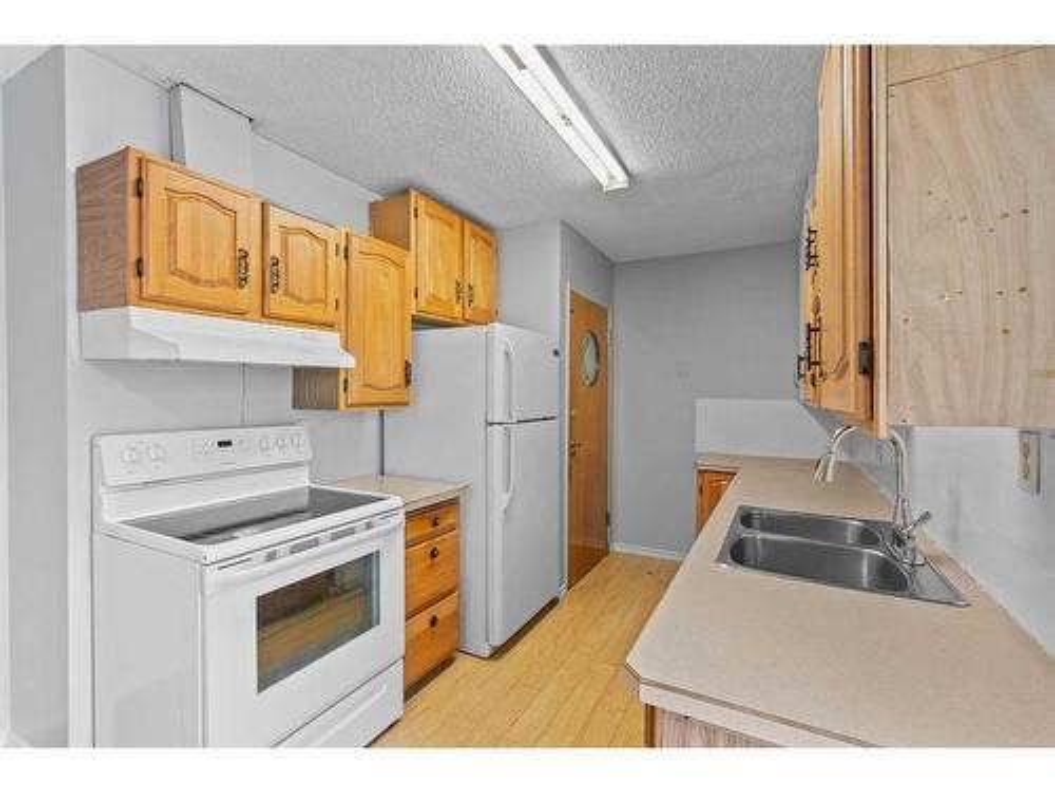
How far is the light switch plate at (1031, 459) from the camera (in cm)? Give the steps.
Edge pixels: (1030, 431), (1029, 492)
True size: about 11.9 cm
Apparent size = sqrt((1030 - 1029)^2 + (492 - 431)^2) = 61 px
Focal length: about 500 px
Depth = focal length * true size / apparent size = 500 * 11.9 / 61 = 97.5 cm
